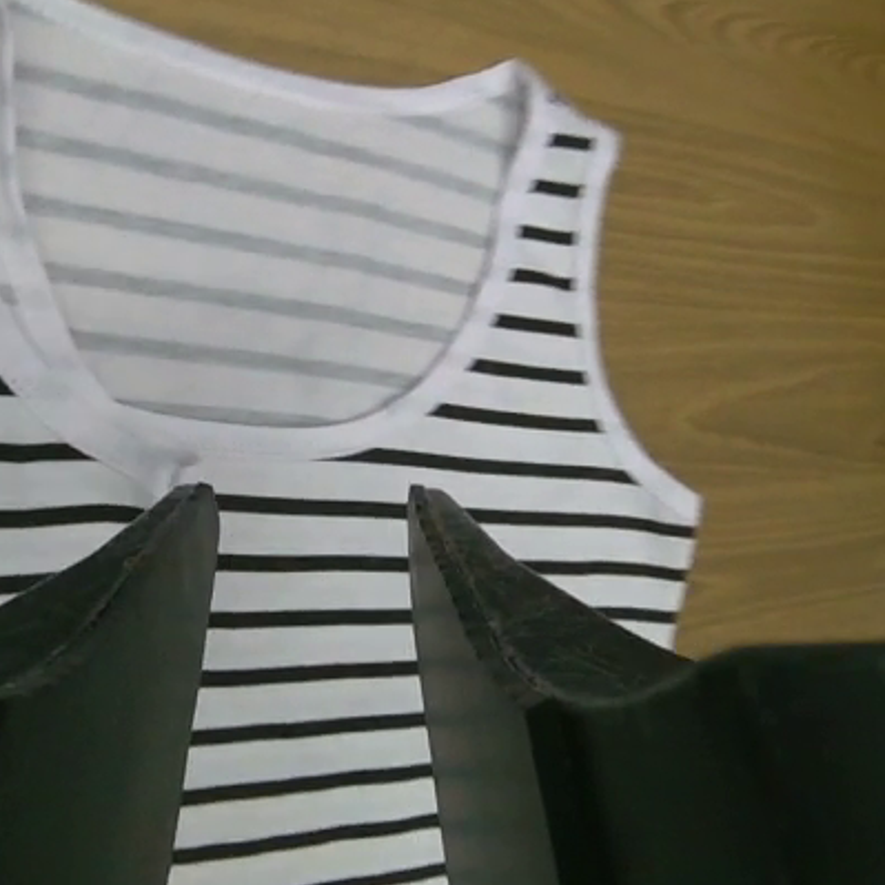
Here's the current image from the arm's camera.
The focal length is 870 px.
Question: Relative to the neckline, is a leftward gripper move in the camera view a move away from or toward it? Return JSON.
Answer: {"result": "toward"}

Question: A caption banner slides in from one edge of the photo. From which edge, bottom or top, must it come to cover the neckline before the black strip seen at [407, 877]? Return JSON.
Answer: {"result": "top"}

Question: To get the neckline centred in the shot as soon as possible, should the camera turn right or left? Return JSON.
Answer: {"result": "left"}

